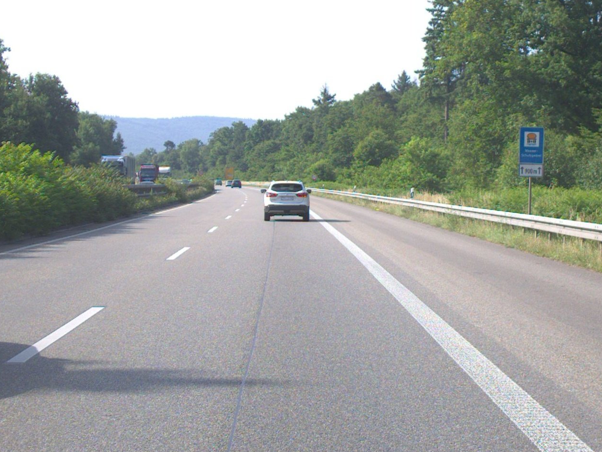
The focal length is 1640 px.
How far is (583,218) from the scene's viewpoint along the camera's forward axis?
33.9 meters

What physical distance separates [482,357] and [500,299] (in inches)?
273

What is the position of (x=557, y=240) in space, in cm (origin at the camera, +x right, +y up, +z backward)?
(572, -32, -3649)

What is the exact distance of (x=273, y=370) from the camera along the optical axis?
13.1 meters

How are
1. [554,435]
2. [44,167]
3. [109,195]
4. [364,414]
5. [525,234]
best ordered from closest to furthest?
[554,435], [364,414], [525,234], [44,167], [109,195]

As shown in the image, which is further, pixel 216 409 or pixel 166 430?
pixel 216 409

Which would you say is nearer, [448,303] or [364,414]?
[364,414]

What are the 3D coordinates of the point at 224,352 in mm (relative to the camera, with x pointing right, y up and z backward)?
(-676, -1100, -14372)

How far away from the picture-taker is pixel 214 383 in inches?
482

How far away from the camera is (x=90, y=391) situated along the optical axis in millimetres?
11756

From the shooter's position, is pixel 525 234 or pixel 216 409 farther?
pixel 525 234

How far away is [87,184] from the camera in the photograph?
171 ft

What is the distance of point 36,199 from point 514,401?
31810 mm

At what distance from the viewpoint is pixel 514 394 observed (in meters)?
11.7

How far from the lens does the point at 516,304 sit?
66.2 feet

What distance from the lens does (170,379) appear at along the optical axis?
1251 cm

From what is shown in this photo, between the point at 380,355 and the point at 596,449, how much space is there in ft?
17.0

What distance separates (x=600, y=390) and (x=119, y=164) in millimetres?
60424

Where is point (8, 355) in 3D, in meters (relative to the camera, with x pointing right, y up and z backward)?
(-2.51, -1.11, -14.08)

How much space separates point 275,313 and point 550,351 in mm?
4730

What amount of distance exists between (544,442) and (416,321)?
317 inches

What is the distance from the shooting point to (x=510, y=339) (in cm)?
1584

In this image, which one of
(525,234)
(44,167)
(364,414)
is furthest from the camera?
(44,167)
